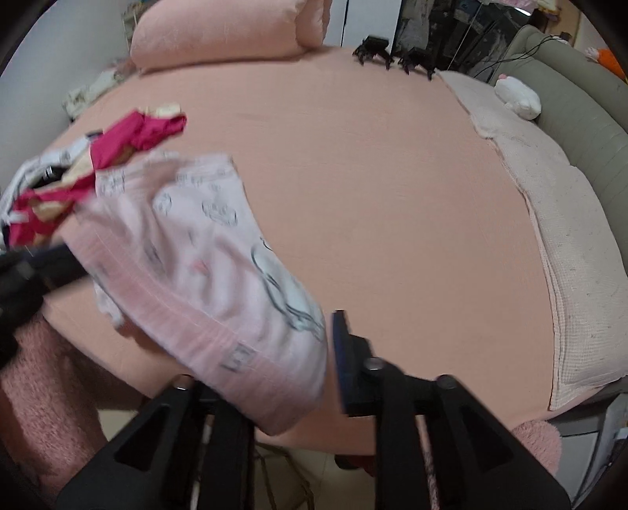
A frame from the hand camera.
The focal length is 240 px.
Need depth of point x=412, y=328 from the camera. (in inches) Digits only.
8

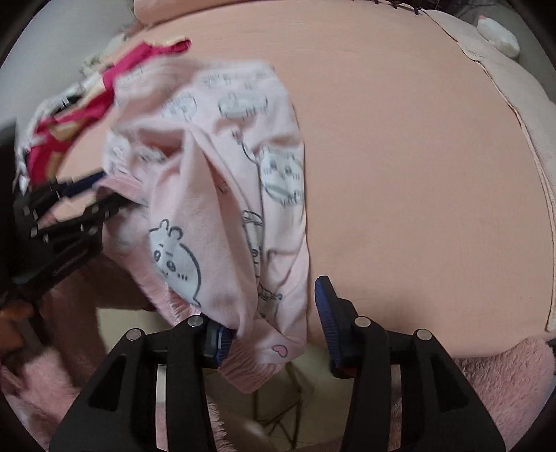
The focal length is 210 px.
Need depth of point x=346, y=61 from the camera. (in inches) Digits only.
7

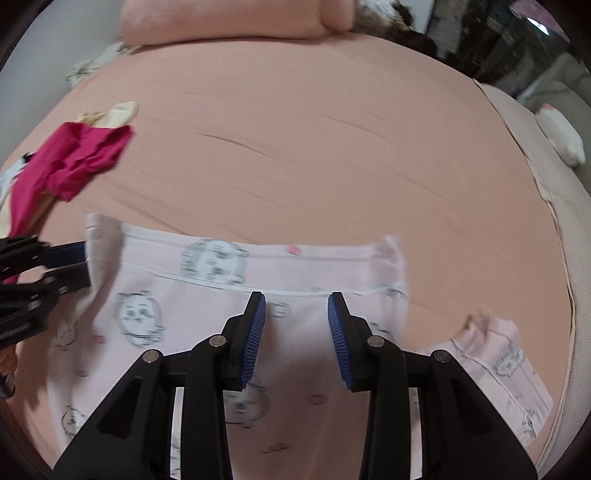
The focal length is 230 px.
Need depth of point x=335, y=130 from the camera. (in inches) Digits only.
10

